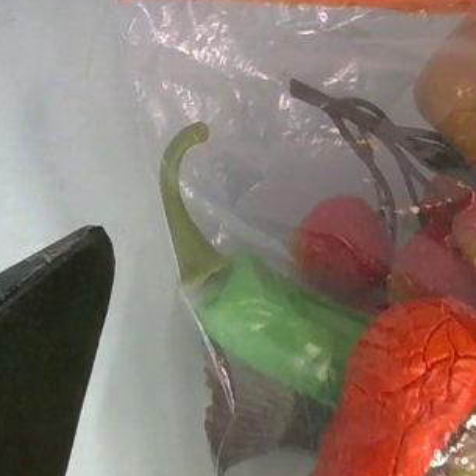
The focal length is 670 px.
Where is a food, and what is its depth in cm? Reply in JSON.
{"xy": [423, 361], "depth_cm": 18.8}
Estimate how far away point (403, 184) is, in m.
0.239
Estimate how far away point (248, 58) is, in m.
0.234
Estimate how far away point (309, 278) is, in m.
0.231
